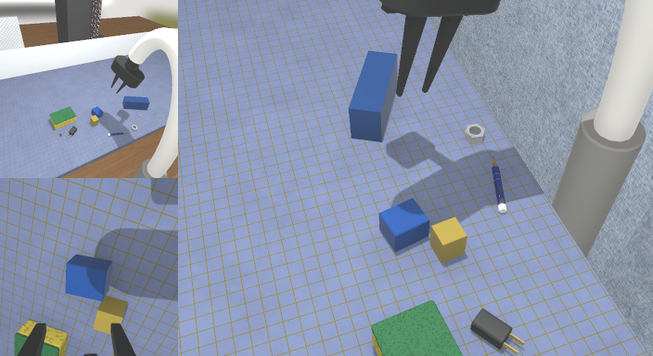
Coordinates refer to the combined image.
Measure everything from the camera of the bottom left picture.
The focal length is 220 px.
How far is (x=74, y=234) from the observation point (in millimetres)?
271

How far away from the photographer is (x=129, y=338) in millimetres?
302

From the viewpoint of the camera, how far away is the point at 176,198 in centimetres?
22.7

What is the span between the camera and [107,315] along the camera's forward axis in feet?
0.828
